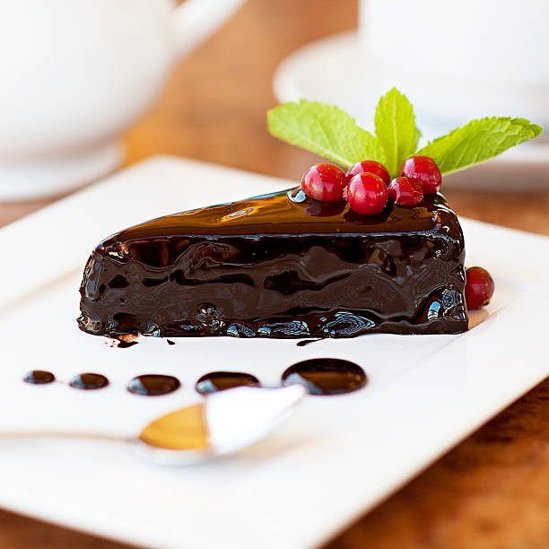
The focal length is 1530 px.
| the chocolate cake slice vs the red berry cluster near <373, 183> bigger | the chocolate cake slice |
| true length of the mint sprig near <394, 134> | 6.9 cm |
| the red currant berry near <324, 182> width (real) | 1.1 cm |
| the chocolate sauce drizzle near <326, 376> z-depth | 34.2 cm |
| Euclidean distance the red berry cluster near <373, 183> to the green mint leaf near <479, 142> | 3.5 cm |
